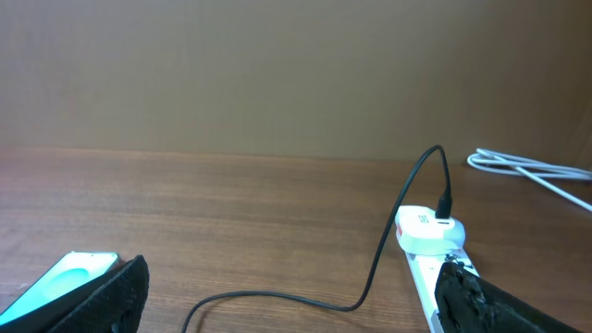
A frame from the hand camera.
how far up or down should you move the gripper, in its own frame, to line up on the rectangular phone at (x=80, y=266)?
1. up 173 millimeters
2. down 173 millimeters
2

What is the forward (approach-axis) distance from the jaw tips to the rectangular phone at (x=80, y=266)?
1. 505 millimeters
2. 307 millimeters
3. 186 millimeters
3

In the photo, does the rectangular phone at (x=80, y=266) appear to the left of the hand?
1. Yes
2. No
1

